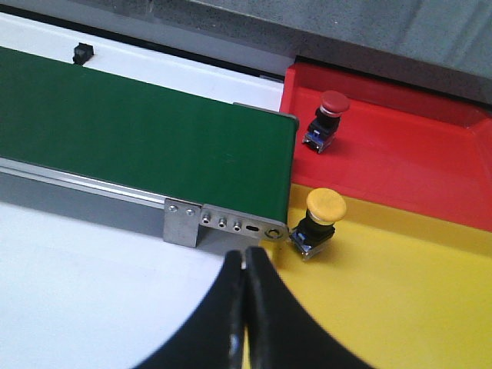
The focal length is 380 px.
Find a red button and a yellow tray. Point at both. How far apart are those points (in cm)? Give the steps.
Red button: at (327, 118), depth ≈ 46.8 cm
Yellow tray: at (400, 300), depth ≈ 38.0 cm
Difference in the image plane ≈ 20.2 cm
Depth difference = 46.8 - 38.0 = 8.8 cm
Distance = √(difference in the image plane² + depth difference²) = √(20.2² + 8.8²) = 22.0 cm
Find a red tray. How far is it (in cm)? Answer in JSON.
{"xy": [407, 157], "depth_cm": 52.8}
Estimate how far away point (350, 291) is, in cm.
37.8
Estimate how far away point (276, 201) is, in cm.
35.1
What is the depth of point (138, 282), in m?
0.349
